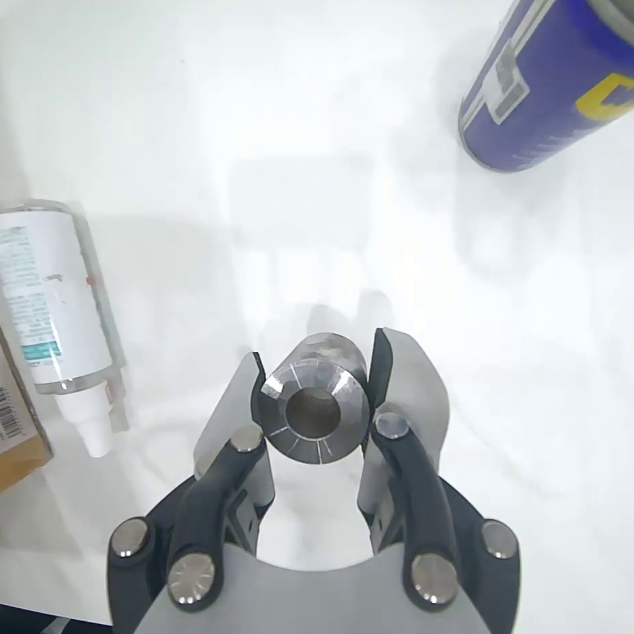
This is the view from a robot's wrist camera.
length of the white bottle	14.0 centimetres
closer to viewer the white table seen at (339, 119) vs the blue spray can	the blue spray can
